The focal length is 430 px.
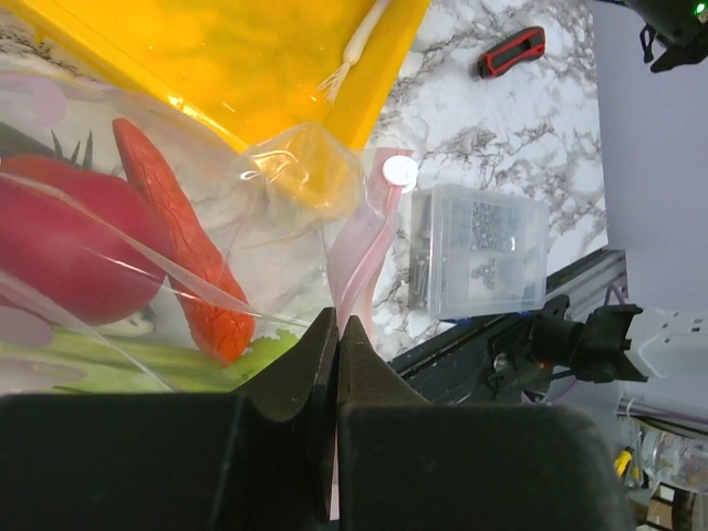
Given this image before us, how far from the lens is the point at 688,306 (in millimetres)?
720

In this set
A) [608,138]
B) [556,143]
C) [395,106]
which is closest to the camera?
[395,106]

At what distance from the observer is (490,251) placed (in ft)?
1.675

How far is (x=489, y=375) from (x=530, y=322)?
102 millimetres

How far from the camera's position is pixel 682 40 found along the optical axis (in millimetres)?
230

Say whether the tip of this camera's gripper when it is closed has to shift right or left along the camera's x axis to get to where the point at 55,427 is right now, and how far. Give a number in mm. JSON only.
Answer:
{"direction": "left", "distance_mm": 17}

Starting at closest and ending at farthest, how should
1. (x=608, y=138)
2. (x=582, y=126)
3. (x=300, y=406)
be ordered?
(x=300, y=406), (x=582, y=126), (x=608, y=138)

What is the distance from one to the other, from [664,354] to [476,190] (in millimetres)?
257

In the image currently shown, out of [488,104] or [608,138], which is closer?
[488,104]

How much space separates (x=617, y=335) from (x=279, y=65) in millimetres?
457

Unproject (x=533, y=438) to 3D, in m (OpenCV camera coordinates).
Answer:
(0.013, 0.013, 0.032)

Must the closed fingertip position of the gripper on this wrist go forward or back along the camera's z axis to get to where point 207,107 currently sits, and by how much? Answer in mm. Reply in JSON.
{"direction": "forward", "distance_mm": 168}

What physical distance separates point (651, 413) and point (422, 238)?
64.4cm

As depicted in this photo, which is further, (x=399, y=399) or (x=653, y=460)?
(x=653, y=460)

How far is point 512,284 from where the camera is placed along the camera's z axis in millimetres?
522

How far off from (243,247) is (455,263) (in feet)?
0.903

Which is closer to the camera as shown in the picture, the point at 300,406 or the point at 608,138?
the point at 300,406

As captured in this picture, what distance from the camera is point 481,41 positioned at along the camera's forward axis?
1.673 feet

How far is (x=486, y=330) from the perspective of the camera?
0.546 m

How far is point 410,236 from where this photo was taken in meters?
0.454

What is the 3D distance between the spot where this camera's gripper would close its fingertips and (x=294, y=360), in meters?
0.051

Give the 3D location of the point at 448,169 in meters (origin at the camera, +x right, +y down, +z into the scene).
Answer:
(0.103, -0.113, 0.486)

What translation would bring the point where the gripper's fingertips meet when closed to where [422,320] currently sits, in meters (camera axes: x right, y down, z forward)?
(0.077, 0.035, 0.324)

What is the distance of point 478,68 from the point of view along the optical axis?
20.00 inches

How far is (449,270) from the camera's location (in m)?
0.466

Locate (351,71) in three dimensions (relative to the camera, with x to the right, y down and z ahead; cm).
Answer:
(-0.5, -17.8, 38.4)

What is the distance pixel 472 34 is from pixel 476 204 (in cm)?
19.9
